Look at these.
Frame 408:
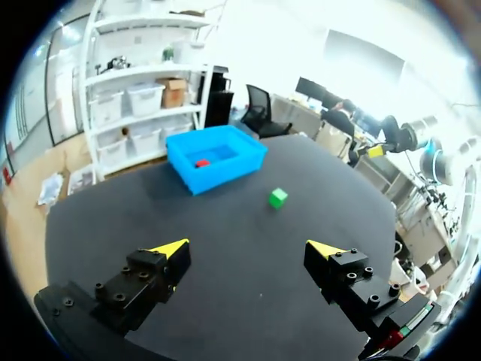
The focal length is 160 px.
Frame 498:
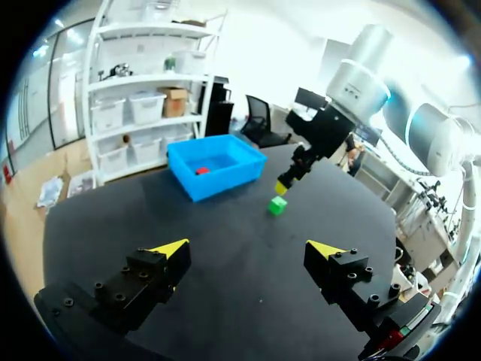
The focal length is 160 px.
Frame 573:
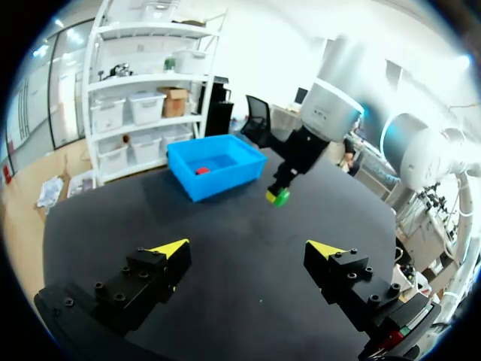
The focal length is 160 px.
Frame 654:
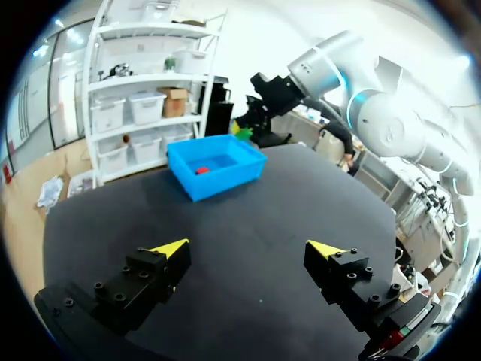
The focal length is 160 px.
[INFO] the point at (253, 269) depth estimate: 24.7 cm
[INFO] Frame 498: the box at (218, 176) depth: 34.7 cm
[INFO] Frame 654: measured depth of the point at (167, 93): 107.6 cm
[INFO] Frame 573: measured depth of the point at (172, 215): 29.2 cm
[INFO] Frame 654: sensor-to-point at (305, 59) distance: 20.3 cm
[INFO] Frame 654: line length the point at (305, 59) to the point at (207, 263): 39.3 cm
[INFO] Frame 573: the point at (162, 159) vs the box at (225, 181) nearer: the box at (225, 181)
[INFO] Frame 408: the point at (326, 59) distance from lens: 231.5 cm
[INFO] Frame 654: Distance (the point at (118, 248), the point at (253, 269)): 24.7 cm
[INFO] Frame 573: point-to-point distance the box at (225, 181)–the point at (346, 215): 39.4 cm
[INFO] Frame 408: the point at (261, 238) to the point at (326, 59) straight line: 386.6 cm
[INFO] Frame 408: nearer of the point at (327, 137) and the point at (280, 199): the point at (280, 199)
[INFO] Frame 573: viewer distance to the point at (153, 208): 29.3 cm
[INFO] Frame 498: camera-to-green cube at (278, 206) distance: 35.7 cm
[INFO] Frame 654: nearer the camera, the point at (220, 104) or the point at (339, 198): the point at (339, 198)
